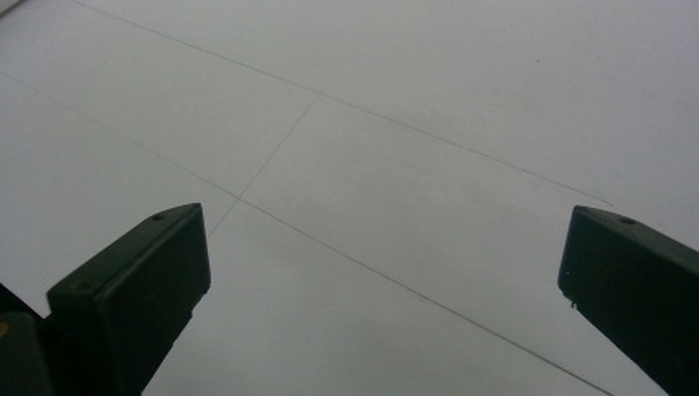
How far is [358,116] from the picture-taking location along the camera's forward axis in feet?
0.777

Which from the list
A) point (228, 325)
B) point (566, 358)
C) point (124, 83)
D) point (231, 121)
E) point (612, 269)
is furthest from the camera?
point (124, 83)

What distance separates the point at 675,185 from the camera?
193 mm

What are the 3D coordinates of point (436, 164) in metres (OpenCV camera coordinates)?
(0.052, -0.020, 0.214)

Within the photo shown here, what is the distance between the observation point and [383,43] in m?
0.266

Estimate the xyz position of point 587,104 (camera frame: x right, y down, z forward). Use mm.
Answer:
(149, -58, 222)

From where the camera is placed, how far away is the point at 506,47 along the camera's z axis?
25.2 cm

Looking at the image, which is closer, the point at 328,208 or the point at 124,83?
the point at 328,208

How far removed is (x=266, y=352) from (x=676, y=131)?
261mm

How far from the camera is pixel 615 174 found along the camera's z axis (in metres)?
0.199

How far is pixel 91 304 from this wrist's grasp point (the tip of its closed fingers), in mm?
76

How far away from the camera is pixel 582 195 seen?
0.196 m

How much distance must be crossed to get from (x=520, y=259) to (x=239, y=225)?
6.10 inches

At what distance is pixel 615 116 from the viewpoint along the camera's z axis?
21.6 centimetres

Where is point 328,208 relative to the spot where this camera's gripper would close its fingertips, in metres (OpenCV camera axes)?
(-0.020, 0.000, 0.096)

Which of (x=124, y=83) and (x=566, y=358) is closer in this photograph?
(x=566, y=358)

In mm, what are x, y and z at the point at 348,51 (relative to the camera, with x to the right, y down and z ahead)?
(0, -108, 266)

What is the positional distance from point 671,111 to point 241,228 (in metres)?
0.266

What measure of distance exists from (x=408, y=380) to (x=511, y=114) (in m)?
0.167

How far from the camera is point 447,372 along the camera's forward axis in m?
0.165

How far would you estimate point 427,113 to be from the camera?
0.763ft

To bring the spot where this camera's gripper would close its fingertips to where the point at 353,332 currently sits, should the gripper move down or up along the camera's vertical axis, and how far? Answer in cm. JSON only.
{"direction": "down", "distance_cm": 6.0}

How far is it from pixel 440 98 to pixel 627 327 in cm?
18.5

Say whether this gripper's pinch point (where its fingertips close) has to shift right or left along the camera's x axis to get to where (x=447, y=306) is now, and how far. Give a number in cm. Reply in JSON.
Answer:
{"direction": "right", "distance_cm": 4.0}

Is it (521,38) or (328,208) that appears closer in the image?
(328,208)

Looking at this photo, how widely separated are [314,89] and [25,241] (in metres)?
0.205

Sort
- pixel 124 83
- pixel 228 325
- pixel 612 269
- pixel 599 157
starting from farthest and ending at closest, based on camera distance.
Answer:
pixel 124 83
pixel 599 157
pixel 228 325
pixel 612 269
